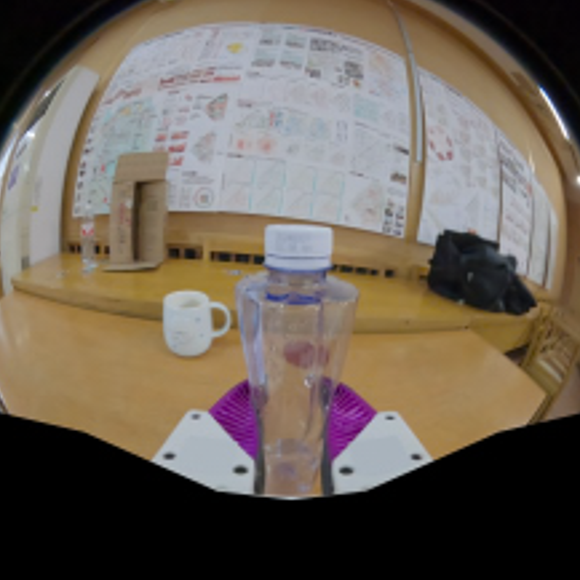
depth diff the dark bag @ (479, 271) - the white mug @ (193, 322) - 33 cm
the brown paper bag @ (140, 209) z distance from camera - 68 cm
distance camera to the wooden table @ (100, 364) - 28 cm
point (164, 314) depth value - 36 cm
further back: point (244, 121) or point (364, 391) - point (244, 121)
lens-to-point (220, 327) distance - 48 cm
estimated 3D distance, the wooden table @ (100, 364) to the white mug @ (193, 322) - 20 cm
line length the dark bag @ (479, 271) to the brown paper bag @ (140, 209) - 130 cm
